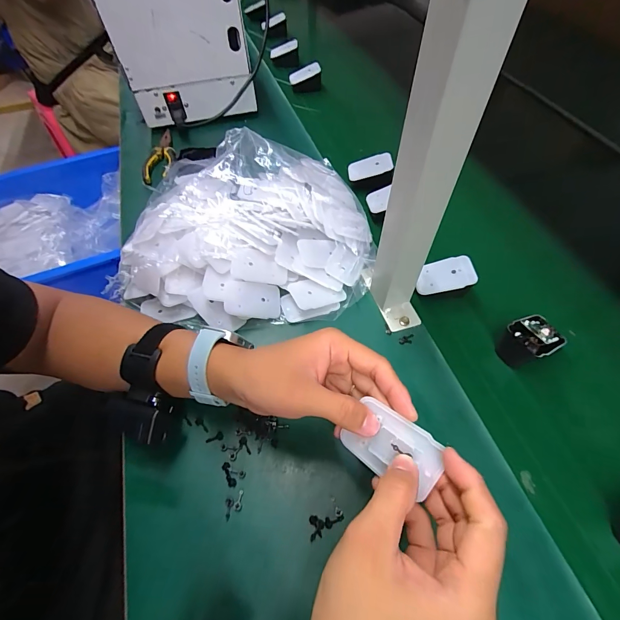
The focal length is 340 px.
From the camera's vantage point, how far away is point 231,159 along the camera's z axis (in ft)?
1.508

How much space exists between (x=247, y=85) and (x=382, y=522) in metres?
0.712

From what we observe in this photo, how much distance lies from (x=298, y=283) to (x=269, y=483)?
222 millimetres

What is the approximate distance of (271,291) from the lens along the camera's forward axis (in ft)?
1.367

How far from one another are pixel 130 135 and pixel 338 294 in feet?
1.873

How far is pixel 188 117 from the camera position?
25.50 inches

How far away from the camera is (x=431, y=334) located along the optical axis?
0.395 meters

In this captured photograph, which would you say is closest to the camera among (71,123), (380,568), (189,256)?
(380,568)

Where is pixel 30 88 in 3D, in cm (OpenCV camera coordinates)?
(-101.1, -80.1, 122.3)

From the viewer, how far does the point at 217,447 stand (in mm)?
332

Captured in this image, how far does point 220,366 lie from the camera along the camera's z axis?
0.277 meters

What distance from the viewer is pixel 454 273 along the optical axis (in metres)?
0.409

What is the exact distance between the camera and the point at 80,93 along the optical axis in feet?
3.903

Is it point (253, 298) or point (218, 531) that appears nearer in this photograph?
point (218, 531)

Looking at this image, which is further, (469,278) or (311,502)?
(469,278)

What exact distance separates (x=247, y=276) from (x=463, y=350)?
0.267 metres

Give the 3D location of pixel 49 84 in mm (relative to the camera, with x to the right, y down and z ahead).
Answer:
(-937, -813, 1216)

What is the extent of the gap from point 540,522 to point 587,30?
1.382 metres

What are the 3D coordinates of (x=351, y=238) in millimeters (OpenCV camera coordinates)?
(55, -96, 453)

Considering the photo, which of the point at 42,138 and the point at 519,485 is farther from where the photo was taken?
the point at 42,138

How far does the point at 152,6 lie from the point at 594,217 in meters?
1.007

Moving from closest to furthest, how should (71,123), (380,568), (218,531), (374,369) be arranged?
(380,568)
(374,369)
(218,531)
(71,123)

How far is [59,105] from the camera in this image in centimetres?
126.8
